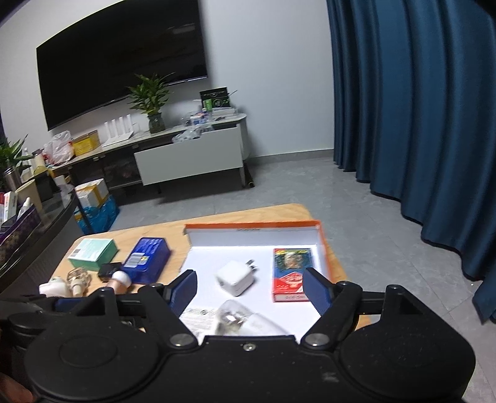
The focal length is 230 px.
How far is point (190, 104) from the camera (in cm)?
145.3
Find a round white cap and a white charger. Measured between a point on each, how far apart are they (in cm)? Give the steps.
Round white cap: at (121, 276), depth: about 31.4 cm
White charger: at (235, 277), depth: about 29.5 cm
Difference across the image: about 18.2 cm
Depth difference = 31.4 - 29.5 = 1.9 cm
Total distance = sqrt(difference across the image^2 + depth difference^2) = sqrt(18.2^2 + 1.9^2) = 18.3 cm
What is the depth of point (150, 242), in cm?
37.7
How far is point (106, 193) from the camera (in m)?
1.269
